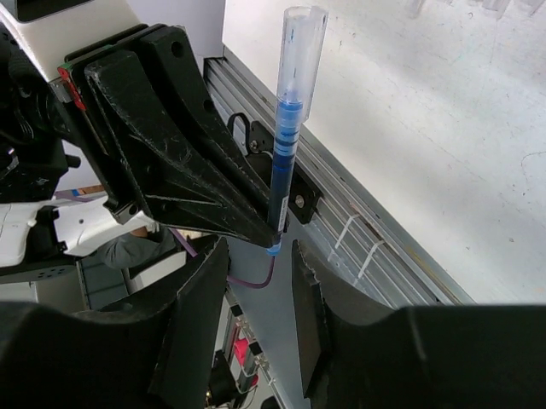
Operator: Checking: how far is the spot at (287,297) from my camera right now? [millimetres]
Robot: Maybe 625 mm.
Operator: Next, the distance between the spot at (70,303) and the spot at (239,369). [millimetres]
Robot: Straight line: 493 mm.
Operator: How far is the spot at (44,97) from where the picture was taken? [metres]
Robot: It's roughly 0.204 m from the lens.
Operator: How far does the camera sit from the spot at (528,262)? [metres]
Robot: It's 0.253 m away.
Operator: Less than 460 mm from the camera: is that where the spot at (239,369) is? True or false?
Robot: False
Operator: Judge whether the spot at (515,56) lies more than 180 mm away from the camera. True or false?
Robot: True
